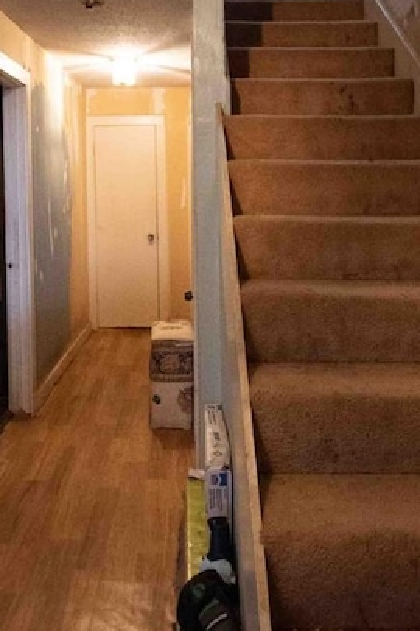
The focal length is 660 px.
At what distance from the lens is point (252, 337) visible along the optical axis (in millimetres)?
1898

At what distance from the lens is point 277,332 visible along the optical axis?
6.22 feet

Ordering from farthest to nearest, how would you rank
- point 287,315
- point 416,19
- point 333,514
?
point 416,19 > point 287,315 > point 333,514

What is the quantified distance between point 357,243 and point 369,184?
0.35 metres

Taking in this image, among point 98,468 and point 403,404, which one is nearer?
point 403,404

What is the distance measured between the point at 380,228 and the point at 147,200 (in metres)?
4.41

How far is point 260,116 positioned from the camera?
257 cm

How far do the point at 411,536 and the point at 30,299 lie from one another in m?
3.05

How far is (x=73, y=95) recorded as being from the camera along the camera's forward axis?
5.58 meters

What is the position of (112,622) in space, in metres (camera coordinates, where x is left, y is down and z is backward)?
(0.30, 0.92, -2.27)

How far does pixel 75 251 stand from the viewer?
574cm

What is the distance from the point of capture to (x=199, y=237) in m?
2.57

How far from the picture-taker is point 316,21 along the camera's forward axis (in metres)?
3.44

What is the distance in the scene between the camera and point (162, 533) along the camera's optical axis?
2.79 m

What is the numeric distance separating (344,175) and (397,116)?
0.56 metres

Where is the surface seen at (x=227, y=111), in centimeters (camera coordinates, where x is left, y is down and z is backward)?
(-7, -81, -251)

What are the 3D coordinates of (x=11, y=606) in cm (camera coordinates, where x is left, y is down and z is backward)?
(64, 91, -234)

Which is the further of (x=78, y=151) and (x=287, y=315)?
(x=78, y=151)

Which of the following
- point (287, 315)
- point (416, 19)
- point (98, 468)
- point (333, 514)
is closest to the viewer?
point (333, 514)

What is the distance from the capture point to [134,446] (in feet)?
12.1

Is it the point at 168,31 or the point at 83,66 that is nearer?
the point at 168,31

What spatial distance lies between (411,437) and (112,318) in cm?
499

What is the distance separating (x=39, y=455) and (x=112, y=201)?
10.7 ft
